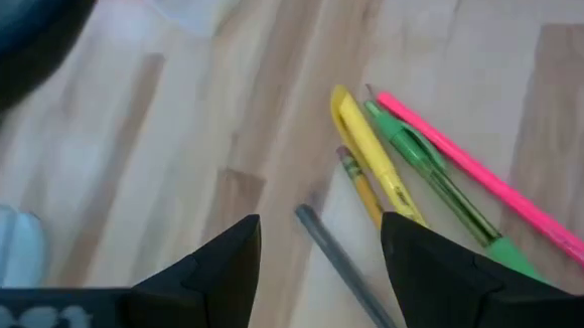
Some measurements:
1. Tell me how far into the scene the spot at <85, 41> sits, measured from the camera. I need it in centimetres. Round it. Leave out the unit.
35
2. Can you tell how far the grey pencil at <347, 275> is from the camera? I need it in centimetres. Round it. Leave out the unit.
18
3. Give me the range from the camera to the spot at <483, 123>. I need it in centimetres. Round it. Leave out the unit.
17
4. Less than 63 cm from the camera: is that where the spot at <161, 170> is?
Yes.
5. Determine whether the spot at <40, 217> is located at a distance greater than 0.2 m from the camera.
Yes.
